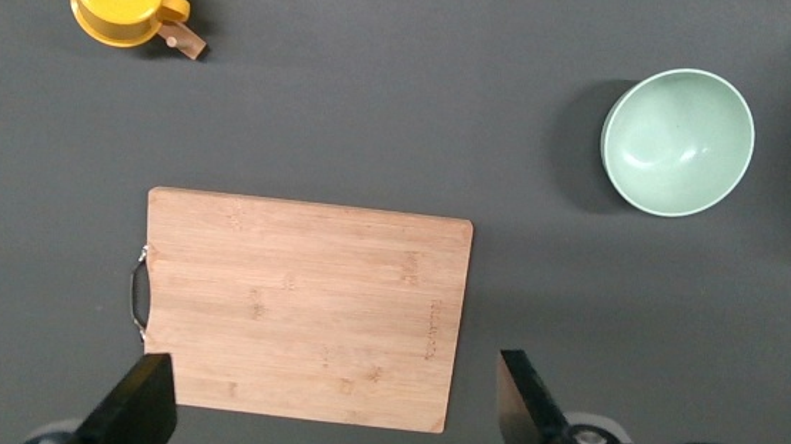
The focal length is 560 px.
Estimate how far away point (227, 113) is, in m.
0.558
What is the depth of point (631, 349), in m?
0.593
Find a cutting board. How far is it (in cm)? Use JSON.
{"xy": [303, 310], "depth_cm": 58.0}
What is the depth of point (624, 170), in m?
0.543
